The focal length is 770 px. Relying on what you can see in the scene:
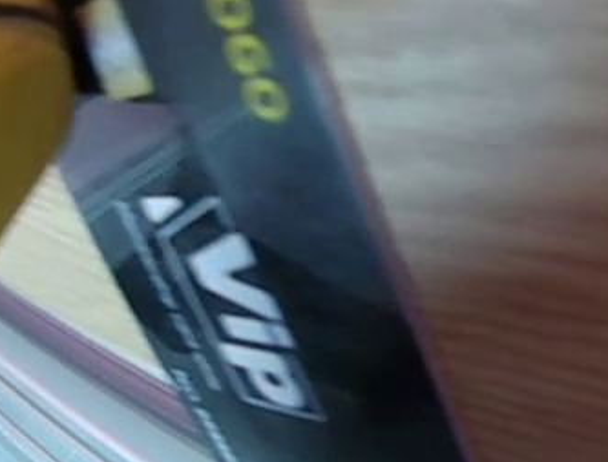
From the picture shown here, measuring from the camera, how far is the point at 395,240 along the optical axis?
64 mm

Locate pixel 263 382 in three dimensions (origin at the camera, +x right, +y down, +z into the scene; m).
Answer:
(-0.005, 0.019, 0.094)

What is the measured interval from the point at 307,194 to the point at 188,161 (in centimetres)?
1.6

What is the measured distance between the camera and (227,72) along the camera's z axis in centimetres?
6.7

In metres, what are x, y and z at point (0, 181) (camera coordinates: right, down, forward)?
(-0.032, -0.005, 0.075)

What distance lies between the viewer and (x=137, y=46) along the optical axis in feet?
0.242

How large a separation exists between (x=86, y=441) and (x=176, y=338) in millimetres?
90

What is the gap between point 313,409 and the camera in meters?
0.090

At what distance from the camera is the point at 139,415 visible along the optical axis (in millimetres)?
143

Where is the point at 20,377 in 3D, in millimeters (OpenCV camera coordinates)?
(-75, 39, 190)

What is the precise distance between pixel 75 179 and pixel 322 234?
1.72 inches

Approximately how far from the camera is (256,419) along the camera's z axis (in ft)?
0.337

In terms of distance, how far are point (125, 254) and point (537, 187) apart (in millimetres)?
64

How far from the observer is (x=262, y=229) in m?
0.076

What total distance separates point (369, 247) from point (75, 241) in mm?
59

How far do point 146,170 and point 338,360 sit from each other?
30mm

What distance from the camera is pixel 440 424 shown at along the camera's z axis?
7.5cm

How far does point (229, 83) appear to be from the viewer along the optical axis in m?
0.067
